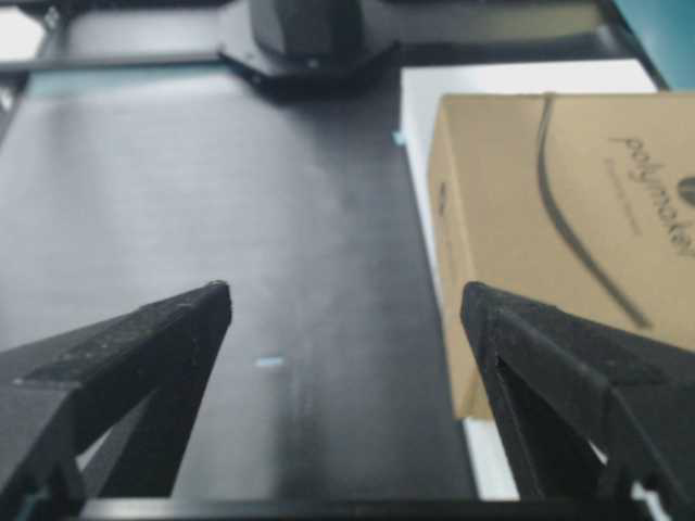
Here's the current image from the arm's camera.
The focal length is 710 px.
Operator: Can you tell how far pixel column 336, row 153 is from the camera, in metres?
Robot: 0.674 m
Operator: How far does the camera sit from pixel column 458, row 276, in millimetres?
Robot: 410 mm
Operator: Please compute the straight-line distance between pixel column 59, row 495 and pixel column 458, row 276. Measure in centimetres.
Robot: 34.0 cm
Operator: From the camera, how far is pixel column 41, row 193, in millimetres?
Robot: 653 mm
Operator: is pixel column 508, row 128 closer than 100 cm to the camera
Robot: yes
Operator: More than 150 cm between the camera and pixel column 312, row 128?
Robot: no
